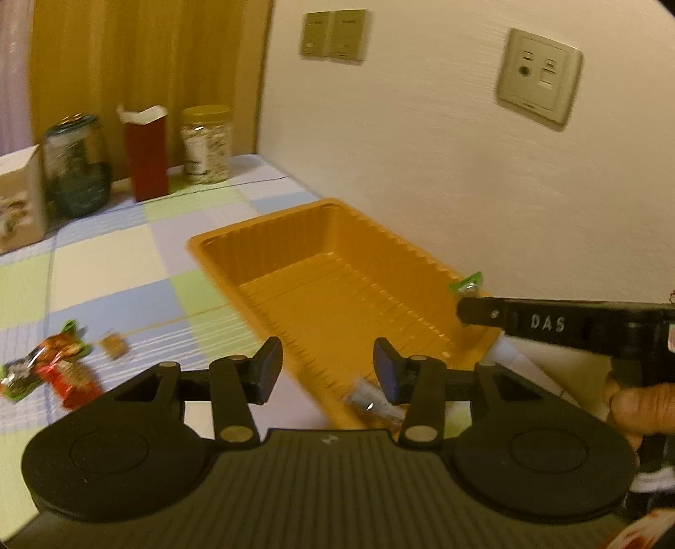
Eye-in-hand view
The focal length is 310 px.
Locate an orange ribbed plastic tray with one point. Not visible? Then just say "n/a".
(295,237)
Quick one: the point at (325,106) nearer the lens than the point at (128,143)? Return a boolean.
false
For my depth test, please say which of the point at (295,158) and the point at (319,293) is the farther object.
the point at (295,158)
At which pixel can you see a green wrapper, and how far away, in inches? Not visible? Then just say "n/a".
(466,284), 9 in
